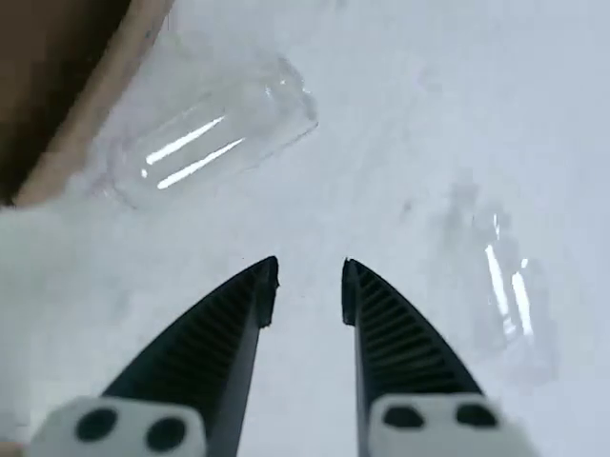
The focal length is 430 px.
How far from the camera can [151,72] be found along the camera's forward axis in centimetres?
21.7

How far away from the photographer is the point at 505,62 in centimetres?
26.1

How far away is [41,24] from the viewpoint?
7.90 inches

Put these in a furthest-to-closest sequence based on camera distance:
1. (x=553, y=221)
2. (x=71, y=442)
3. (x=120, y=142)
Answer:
(x=553, y=221) > (x=120, y=142) > (x=71, y=442)

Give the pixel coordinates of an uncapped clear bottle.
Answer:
[209,139]

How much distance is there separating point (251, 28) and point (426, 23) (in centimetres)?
10.1

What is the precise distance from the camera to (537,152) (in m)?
0.273

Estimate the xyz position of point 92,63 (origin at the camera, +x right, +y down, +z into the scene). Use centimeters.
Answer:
(-10.9, -8.2, 21.3)

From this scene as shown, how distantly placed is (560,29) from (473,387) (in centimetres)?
27.3

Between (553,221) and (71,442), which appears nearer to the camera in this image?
(71,442)

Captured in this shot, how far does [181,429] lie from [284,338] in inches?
7.07

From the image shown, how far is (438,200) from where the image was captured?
10.27 inches

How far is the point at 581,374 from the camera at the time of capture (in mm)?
304

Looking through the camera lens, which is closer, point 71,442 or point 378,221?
point 71,442

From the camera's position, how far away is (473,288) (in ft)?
0.899

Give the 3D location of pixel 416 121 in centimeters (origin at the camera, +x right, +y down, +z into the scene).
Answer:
(6.0, -6.3, 25.2)

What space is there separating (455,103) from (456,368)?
20.3cm

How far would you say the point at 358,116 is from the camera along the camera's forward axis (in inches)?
9.58
